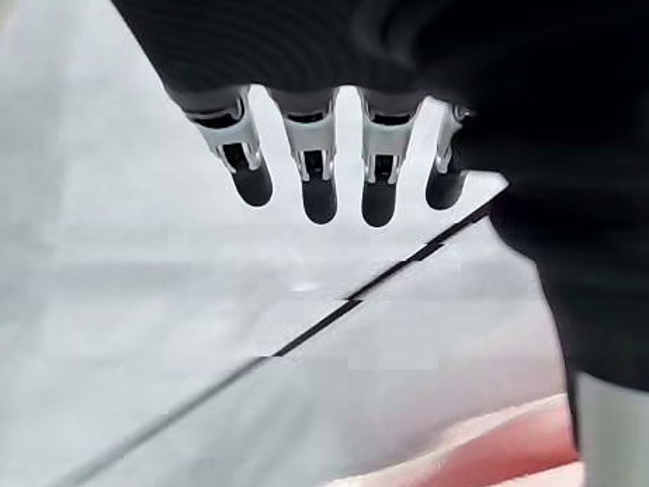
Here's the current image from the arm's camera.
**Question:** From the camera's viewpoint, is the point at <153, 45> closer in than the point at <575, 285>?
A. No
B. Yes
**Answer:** A

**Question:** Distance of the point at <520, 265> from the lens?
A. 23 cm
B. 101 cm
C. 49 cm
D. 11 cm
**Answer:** A

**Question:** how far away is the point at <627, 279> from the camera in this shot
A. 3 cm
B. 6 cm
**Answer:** B

